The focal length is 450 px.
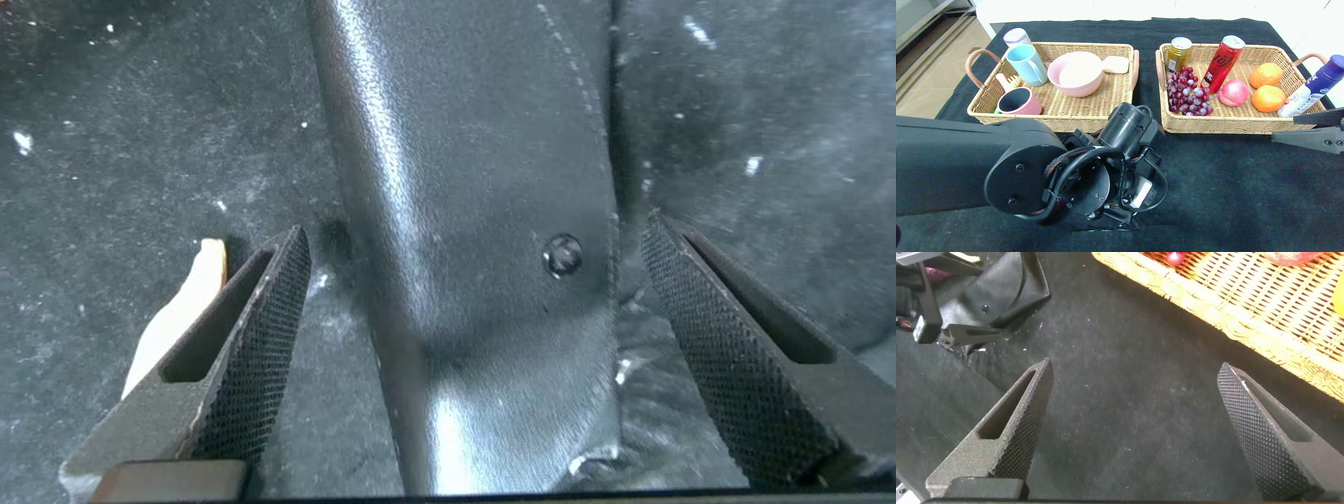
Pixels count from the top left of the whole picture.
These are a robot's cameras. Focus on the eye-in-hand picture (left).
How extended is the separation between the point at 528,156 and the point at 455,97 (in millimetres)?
20

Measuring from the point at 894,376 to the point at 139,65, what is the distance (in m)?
0.249

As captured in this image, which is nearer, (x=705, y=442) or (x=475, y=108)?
(x=475, y=108)

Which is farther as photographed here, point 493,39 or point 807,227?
point 807,227

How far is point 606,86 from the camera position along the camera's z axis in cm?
11.8

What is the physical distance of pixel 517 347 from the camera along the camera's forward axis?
0.109 metres

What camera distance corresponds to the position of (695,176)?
13.0cm

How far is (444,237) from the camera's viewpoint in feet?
0.329

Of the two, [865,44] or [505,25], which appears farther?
[865,44]

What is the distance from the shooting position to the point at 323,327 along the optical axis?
144 mm

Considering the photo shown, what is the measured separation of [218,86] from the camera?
0.123 meters

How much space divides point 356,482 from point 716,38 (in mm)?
179

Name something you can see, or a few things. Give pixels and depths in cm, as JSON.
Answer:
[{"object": "black leather-like pouch", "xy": [477, 169], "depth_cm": 9.7}]

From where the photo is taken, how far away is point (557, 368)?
11.3cm

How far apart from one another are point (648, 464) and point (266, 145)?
164 millimetres

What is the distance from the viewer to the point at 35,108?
12.5cm

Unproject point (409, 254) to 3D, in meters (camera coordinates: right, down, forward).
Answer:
(-0.007, 0.001, 0.102)

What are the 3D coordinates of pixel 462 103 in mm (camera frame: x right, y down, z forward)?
(5, -31, 94)
